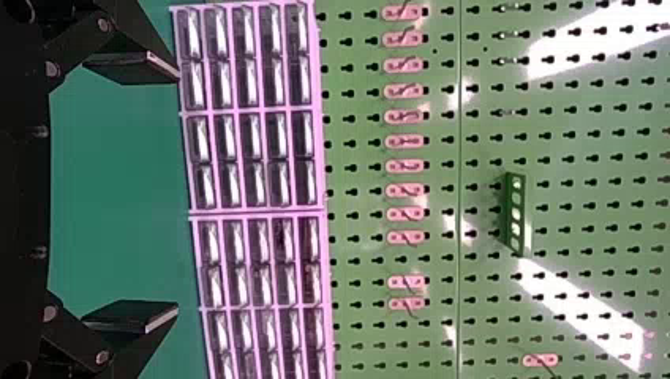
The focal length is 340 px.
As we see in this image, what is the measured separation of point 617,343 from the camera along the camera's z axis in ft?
2.471

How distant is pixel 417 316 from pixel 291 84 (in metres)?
0.552

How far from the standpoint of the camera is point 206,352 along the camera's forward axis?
60.9cm

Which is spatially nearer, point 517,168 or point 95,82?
point 95,82

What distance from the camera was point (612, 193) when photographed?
0.706 meters

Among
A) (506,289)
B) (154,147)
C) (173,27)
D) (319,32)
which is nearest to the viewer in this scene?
(154,147)

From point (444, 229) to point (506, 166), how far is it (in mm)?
181

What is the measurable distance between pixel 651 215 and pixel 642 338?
0.279 metres

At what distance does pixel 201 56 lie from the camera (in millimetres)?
527

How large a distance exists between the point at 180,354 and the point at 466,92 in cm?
69.5

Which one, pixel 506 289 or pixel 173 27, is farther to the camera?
pixel 506 289

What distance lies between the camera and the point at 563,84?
26.69 inches

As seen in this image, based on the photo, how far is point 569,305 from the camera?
742mm

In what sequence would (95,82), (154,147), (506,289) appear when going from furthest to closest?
1. (506,289)
2. (154,147)
3. (95,82)

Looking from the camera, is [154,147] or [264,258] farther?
[264,258]

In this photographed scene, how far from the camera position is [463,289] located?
2.428ft

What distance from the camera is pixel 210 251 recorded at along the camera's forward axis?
0.572 m

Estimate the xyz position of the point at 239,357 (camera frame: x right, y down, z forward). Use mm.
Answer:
(-173, 293, 602)

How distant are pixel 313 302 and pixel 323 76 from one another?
1.418ft

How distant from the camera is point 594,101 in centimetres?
68.2

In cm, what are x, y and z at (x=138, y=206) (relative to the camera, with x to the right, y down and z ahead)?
(-25.2, 1.7, 43.1)

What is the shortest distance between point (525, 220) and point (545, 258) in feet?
0.498

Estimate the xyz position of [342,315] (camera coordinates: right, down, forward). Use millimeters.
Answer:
(12, 270, 752)
